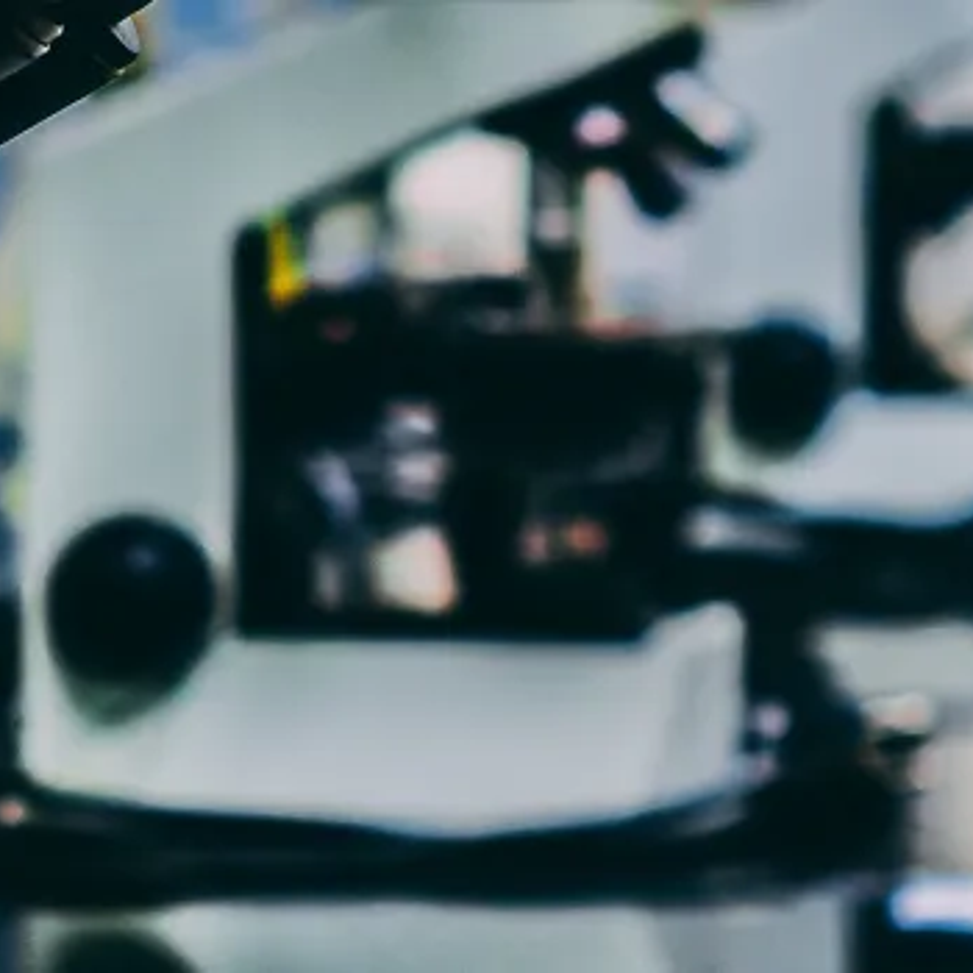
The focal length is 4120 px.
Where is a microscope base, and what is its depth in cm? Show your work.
Location: (415, 732)
Edges: (18, 740), (749, 718)
Size in pixels = sqrt((749 - 18)^2 + (740 - 718)^2) = 731 px
Real size: about 18.4 cm
Depth = focal length * real size / size in pixels = 4120 * 18.4 / 731 = 103.7 cm
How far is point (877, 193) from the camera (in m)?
1.016
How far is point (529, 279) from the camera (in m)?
1.024
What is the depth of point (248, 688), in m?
1.038
